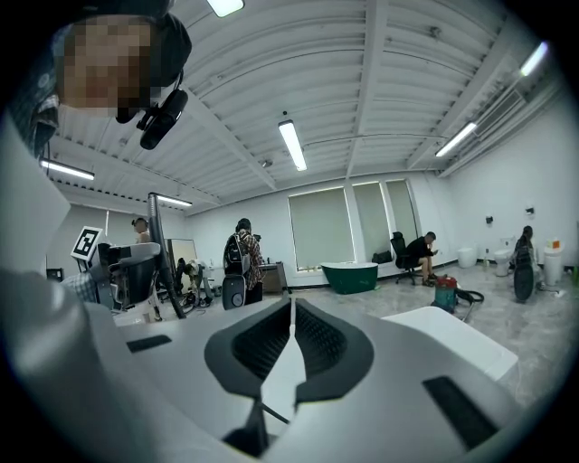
Depth of pixel 249,253 from the viewer? (Unit: feet) Tell me briefly. The camera is 5.3 ft from pixel 249,253.
Need to know how much deeper pixel 213,191 is than pixel 317,148. (Unit: feet) Tell me briefly. 3.4 ft farther.
Tell me whether pixel 361,172 is closer to the camera than pixel 199,236. Yes or no? Yes.
Checking: how far is pixel 336,185 from my camera right now? (Unit: feet) Tell me briefly. Estimated at 11.6 ft.
